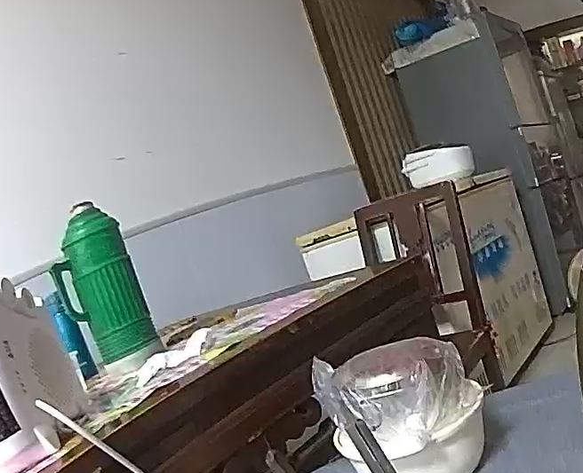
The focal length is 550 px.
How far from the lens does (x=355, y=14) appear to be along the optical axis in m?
3.144

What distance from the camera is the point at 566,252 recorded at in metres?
2.990

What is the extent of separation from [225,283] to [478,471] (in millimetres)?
1570

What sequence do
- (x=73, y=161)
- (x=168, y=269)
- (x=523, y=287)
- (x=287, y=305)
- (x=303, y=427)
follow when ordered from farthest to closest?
(x=523, y=287)
(x=168, y=269)
(x=73, y=161)
(x=287, y=305)
(x=303, y=427)

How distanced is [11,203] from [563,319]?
8.895 ft

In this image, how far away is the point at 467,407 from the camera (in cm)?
54.6

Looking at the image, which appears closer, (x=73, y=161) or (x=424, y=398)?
(x=424, y=398)

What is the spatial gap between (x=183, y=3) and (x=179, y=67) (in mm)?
341

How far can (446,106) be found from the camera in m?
3.013

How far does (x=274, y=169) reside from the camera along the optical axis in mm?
2380

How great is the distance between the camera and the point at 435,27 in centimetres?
300.7

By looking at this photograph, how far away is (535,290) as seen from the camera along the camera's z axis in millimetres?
2568

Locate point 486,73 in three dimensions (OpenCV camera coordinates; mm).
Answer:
(993, -947, 2809)

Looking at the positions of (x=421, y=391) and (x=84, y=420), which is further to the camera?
(x=84, y=420)

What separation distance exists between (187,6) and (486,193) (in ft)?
5.204

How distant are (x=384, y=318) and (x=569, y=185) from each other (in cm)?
292.5

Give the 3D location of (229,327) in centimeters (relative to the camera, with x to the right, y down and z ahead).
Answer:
(-11.4, 16.1, 99.1)

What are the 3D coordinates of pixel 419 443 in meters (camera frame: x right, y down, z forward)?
(0.126, 0.208, 0.512)

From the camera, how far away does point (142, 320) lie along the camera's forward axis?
103.5cm

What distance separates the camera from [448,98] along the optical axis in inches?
117.99

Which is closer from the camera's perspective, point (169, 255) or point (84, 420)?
point (84, 420)

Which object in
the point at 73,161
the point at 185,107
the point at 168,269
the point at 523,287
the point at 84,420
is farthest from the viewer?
the point at 523,287

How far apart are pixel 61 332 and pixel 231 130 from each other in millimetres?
1233
